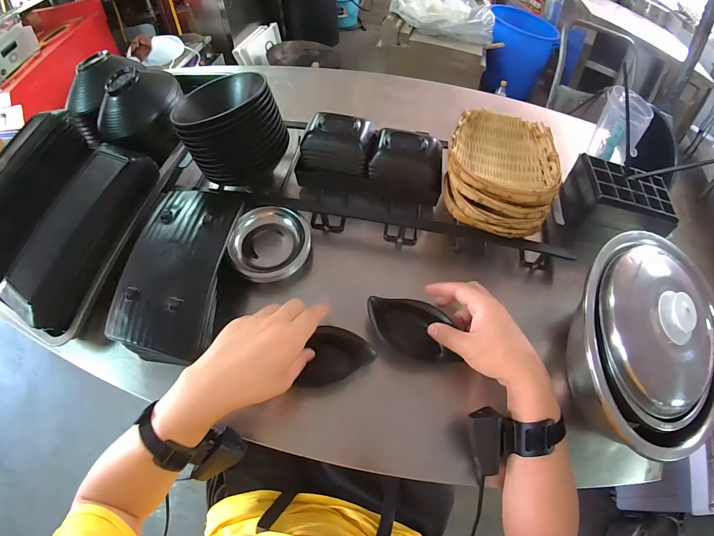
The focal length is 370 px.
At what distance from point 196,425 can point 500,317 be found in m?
0.30

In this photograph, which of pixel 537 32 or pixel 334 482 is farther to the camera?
pixel 537 32

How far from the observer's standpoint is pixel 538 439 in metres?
0.29

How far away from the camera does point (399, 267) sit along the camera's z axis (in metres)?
0.49

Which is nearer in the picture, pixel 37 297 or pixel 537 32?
pixel 37 297

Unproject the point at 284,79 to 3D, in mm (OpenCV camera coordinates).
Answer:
(-148, -400, 695)

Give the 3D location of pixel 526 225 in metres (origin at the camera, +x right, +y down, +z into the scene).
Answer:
(0.212, -0.051, 0.422)

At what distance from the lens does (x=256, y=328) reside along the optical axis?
32.0 centimetres

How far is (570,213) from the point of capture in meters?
0.47

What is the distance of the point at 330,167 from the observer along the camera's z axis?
48.7cm

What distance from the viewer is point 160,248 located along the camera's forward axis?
14.99 inches

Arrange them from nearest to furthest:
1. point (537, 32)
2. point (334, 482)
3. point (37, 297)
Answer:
point (37, 297), point (334, 482), point (537, 32)

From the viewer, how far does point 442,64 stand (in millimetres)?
1640

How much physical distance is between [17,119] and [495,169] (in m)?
2.07

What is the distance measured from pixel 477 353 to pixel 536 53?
2114mm

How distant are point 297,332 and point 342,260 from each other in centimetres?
16.7

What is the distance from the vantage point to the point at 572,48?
4.593 feet

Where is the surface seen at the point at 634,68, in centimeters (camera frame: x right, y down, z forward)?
(131.4, -89.5, 114.1)

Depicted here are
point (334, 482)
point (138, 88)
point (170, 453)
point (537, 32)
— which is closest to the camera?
point (170, 453)

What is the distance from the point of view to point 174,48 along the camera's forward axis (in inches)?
55.95

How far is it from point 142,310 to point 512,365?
1.261ft

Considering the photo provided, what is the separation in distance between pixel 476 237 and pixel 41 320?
1.914 feet
